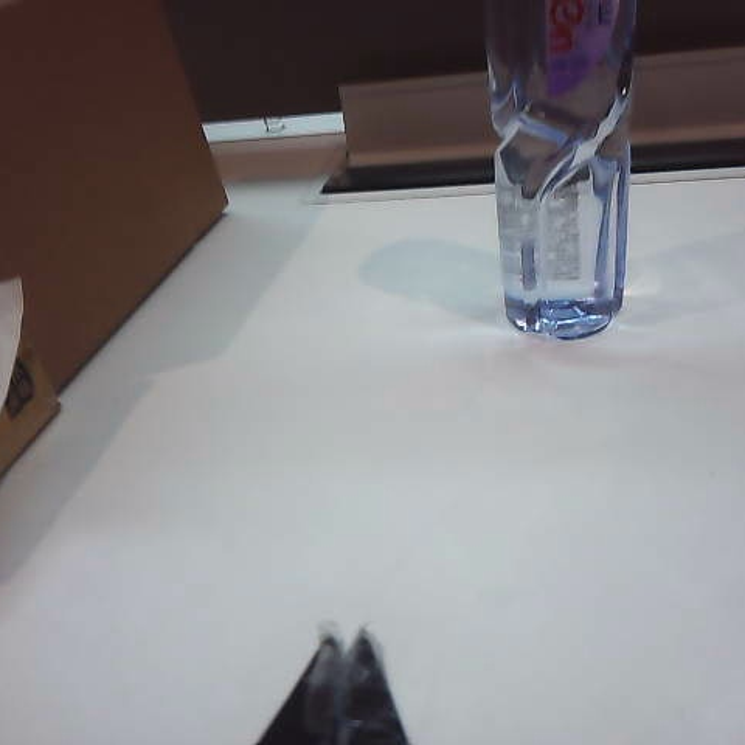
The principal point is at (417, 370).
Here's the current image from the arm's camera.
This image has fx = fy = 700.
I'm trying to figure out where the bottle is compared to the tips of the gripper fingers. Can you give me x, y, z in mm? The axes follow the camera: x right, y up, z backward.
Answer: (64, 161, -182)
